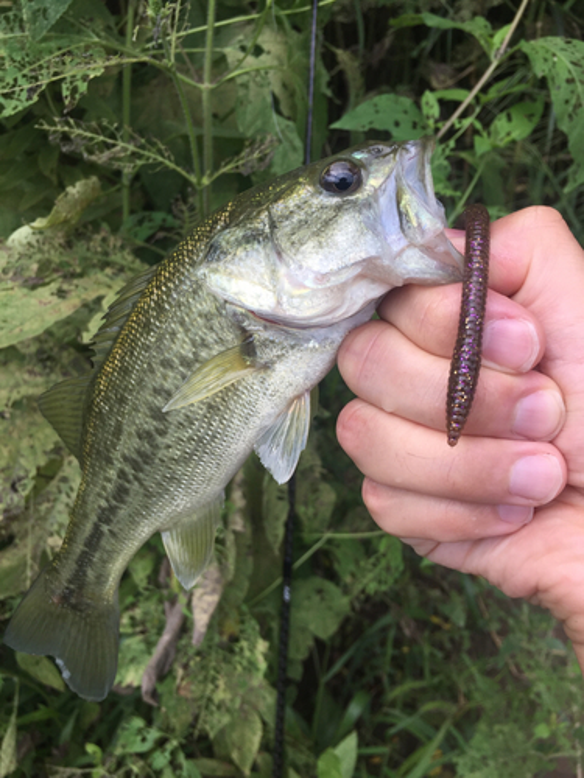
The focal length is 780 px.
estimated width of the brown plastic worm lure seen at (467, 322) (centimetres) = 0.7
further back: the brown plastic worm lure seen at (467, 322) or the broad leaf seen at (386, 117) = broad leaf
the brown plastic worm lure seen at (467, 322) max extent (centimetres) = 6.9
lens-to-green leaf seen at (450, 24) distance (centimetres) = 34.0
